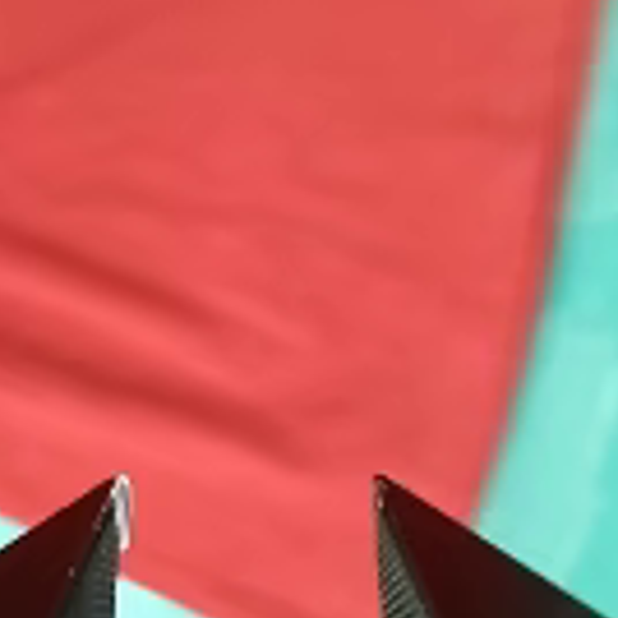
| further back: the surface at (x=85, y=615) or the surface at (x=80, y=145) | the surface at (x=80, y=145) |
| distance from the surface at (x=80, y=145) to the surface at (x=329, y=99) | 9cm |
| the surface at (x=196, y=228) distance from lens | 38cm |
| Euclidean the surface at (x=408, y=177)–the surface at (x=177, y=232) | 8cm |
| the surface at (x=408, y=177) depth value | 36cm |
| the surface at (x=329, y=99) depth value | 36cm |
